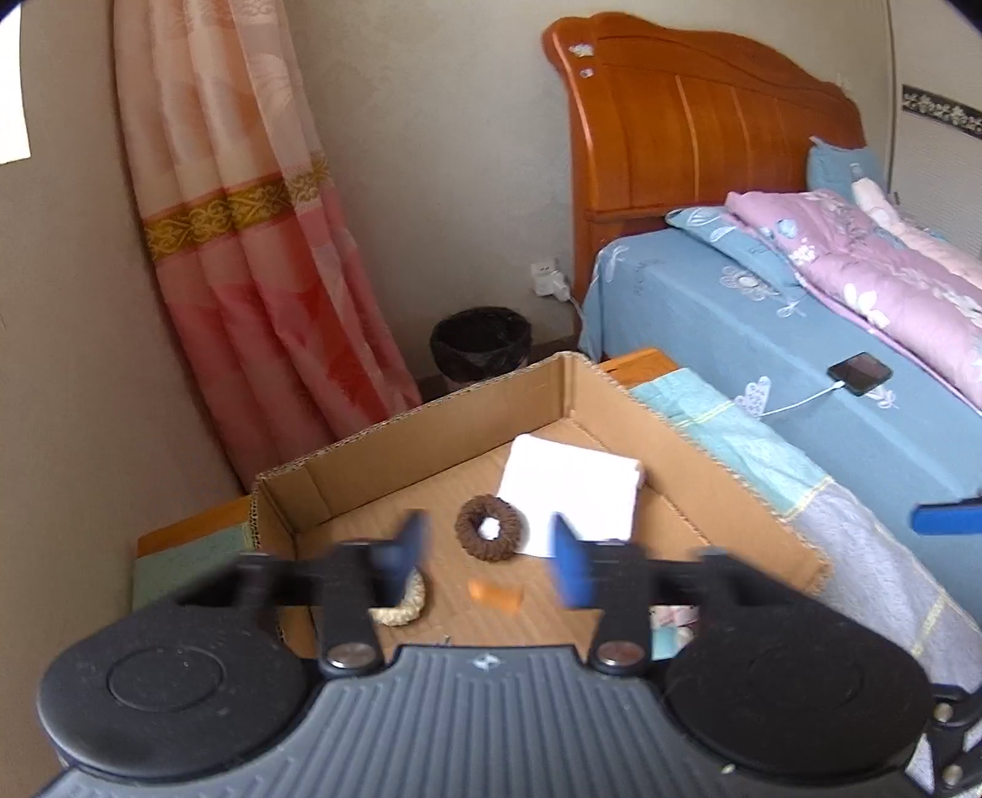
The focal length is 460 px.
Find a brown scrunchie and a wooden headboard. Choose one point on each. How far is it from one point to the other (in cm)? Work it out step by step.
Brown scrunchie: at (485, 505), depth ~ 29.6 cm
Wooden headboard: at (676, 117), depth ~ 99.3 cm
Gap in the image plane ~ 101.5 cm
Depth gap = 99.3 - 29.6 = 69.7 cm
Straight-line distance = sqrt(gap in the image plane**2 + depth gap**2) = sqrt(101.5**2 + 69.7**2) = 123.1 cm
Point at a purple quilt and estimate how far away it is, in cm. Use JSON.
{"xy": [830, 228], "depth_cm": 82.7}
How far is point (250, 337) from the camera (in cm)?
63.4
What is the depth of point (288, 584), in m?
0.087
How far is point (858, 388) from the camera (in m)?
0.554
